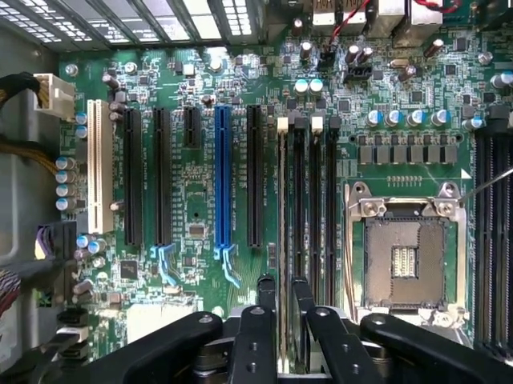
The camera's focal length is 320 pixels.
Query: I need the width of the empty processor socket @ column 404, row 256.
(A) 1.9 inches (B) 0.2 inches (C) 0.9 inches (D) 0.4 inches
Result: (A)
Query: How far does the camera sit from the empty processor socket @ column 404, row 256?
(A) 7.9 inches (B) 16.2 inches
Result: (A)
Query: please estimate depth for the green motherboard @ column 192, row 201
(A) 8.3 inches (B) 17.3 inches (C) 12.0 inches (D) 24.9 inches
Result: (A)
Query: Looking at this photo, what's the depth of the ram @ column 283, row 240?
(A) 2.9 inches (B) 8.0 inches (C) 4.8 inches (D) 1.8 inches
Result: (B)
